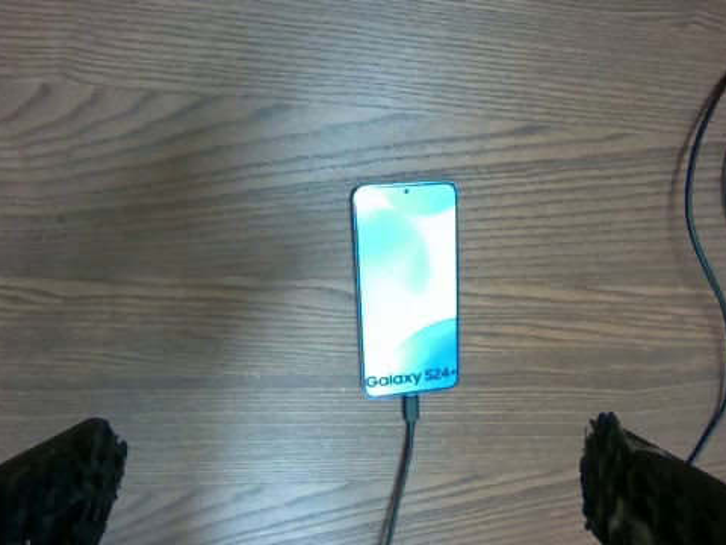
I want to know how far the phone at (406, 288) is from the camera.
A. 78 millimetres
B. 357 millimetres
C. 764 millimetres
D. 167 millimetres
Answer:
B
I want to know how far pixel (330, 232) is from the camera.
A. 347 millimetres
B. 175 millimetres
Answer:
A
I want to know how far pixel (575, 232) is from the camera.
A. 213 millimetres
B. 687 millimetres
C. 383 millimetres
Answer:
C
I want to know how far pixel (331, 31) is from the camera.
A. 150 millimetres
B. 71 millimetres
C. 320 millimetres
Answer:
C
I want to know how far pixel (380, 52) is from the camera.
A. 166 millimetres
B. 329 millimetres
Answer:
B
I want to know how far pixel (339, 200) is from the camera.
A. 1188 millimetres
B. 344 millimetres
C. 639 millimetres
Answer:
B
Can you tell how far pixel (99, 355) is from the camera?
A. 76 millimetres
B. 36 millimetres
C. 334 millimetres
D. 159 millimetres
Answer:
C
How far away does pixel (605, 267) sit from the point where this was shot?
A. 394 millimetres
B. 856 millimetres
Answer:
A
